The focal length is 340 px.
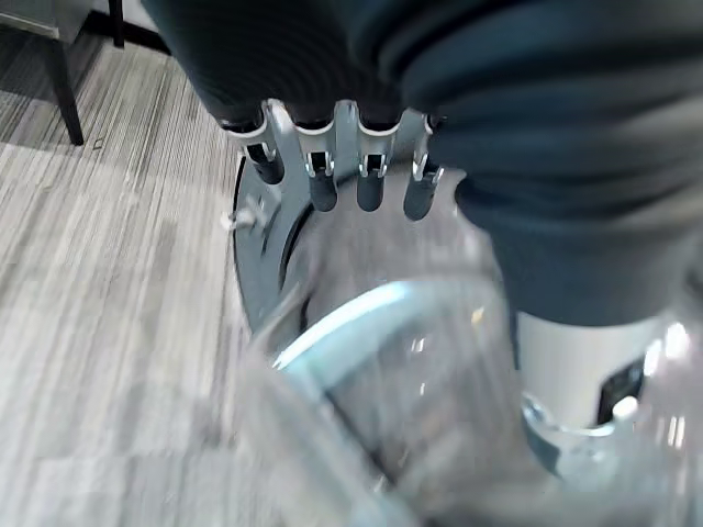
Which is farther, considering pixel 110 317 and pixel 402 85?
pixel 110 317

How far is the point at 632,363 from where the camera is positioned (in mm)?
75

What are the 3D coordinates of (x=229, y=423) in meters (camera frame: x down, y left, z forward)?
(0.221, 0.207, 0.540)

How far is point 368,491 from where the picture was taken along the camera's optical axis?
0.217 m

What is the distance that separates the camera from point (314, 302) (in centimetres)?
24.0

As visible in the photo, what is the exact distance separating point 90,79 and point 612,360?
1.010m

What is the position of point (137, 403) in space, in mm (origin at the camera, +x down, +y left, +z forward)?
(176, 325, 501)

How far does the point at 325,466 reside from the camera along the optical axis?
0.739 feet

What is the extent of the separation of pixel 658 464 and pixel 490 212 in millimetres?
199

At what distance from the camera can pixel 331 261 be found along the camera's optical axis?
0.771 ft

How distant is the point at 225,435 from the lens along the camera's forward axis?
20.92 inches

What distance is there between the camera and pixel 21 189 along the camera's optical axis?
1.851 ft

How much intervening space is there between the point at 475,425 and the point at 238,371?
479 millimetres

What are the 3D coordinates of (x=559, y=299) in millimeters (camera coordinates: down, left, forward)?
(3, -40, 70)

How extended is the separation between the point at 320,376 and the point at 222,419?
395mm

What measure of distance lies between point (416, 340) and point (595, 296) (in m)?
0.152

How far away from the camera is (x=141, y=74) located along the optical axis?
2.621ft

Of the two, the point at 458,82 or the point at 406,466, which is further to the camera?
the point at 406,466

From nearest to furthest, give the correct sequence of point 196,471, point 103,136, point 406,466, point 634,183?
point 634,183 → point 406,466 → point 196,471 → point 103,136

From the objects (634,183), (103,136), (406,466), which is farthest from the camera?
(103,136)

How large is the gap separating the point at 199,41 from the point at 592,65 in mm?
65

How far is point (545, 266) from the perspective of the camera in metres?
0.067
